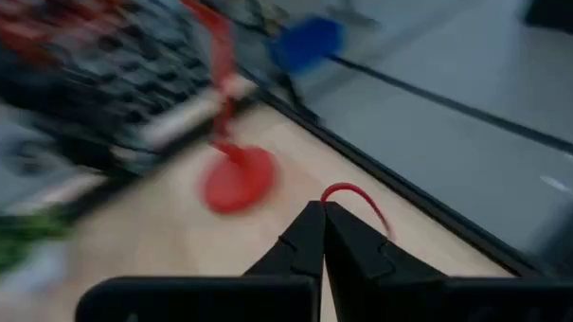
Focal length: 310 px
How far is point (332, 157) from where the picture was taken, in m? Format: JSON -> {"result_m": 0.518}
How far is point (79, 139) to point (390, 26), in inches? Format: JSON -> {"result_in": 96.4}
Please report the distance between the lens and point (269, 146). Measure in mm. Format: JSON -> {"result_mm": 582}
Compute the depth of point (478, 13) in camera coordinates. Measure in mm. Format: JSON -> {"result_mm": 2149}
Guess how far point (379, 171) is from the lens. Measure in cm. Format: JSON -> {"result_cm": 45.6}
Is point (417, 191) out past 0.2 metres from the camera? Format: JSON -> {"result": true}
